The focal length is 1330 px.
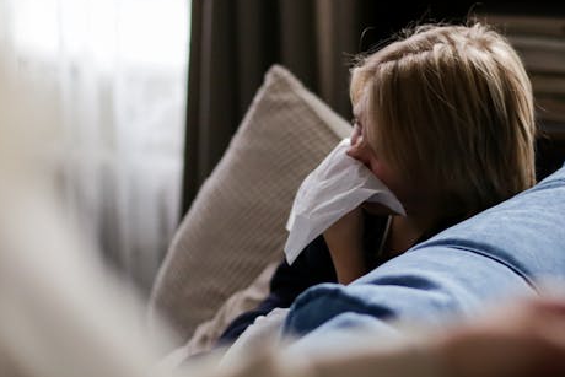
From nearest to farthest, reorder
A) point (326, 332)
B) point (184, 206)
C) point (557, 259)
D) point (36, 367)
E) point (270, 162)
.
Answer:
point (36, 367), point (326, 332), point (557, 259), point (270, 162), point (184, 206)

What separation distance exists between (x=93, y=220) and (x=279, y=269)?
144 cm

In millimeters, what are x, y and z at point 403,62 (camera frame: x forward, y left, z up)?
(2028, -186, 194)

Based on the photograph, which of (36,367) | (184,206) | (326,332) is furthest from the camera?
(184,206)

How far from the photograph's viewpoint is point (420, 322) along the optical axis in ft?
3.98

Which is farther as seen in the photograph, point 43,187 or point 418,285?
point 418,285

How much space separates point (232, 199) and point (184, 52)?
3.24ft

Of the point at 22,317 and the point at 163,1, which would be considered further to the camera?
the point at 163,1

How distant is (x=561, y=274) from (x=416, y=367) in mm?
734

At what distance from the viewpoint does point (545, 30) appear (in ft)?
9.15

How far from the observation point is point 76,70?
349 centimetres

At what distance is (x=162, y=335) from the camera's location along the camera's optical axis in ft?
8.31

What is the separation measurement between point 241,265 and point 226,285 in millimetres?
49

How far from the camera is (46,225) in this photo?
2.18 feet

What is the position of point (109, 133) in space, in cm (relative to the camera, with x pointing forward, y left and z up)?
(352, 45, 15)

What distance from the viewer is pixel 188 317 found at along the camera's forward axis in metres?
2.60

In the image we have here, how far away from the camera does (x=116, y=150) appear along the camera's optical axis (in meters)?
3.53

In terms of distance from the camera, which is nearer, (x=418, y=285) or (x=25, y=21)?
(x=418, y=285)

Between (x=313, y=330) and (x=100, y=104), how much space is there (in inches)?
93.0

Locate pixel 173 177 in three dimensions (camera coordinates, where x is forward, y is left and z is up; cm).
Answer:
(352, 29, 3)

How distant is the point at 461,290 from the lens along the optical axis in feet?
4.35

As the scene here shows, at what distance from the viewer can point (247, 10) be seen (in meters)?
3.18

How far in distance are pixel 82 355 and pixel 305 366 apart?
0.64ft
